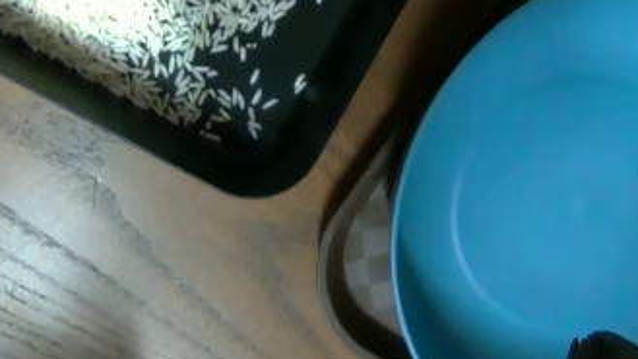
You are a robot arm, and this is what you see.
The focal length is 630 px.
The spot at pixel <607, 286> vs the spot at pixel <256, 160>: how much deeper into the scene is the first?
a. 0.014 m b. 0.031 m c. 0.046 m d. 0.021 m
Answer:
c. 0.046 m
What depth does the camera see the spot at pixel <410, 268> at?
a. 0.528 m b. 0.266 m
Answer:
b. 0.266 m
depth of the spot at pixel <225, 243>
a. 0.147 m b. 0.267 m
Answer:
b. 0.267 m
